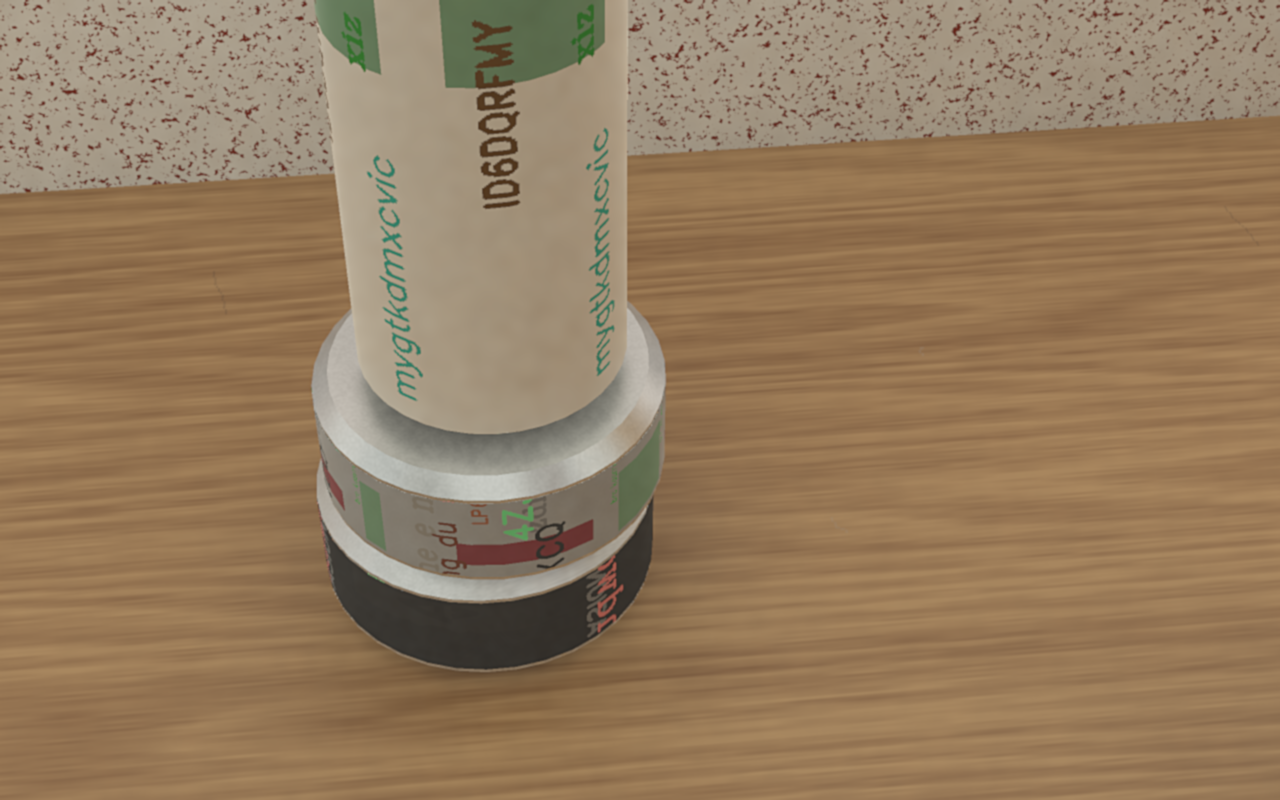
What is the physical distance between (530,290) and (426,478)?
0.181 feet

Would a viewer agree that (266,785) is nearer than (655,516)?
Yes

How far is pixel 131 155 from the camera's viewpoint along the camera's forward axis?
64.7cm

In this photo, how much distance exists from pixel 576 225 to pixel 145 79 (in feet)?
0.802

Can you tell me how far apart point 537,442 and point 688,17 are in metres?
0.208

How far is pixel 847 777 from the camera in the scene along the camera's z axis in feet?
1.611

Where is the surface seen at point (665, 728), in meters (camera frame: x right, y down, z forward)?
(0.006, 0.080, 0.501)

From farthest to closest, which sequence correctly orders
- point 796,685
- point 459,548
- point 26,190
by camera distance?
point 26,190 → point 796,685 → point 459,548

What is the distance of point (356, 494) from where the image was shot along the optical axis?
48.2 centimetres

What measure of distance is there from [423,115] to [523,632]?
5.80 inches

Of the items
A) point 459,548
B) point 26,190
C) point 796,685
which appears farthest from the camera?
point 26,190

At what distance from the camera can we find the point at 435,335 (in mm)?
448

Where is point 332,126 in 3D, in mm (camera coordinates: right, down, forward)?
(-65, -57, 432)

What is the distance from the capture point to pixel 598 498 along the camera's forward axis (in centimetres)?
47.8

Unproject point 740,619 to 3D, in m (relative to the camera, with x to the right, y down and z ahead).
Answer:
(0.026, 0.056, 0.526)

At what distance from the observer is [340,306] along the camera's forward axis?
0.613 m

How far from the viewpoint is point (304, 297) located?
0.616 m

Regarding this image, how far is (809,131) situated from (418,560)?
0.812 ft

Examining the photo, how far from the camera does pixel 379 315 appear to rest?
1.489 ft

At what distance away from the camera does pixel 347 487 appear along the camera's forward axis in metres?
0.484

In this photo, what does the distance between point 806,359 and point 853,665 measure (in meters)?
0.113

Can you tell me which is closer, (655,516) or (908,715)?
(908,715)
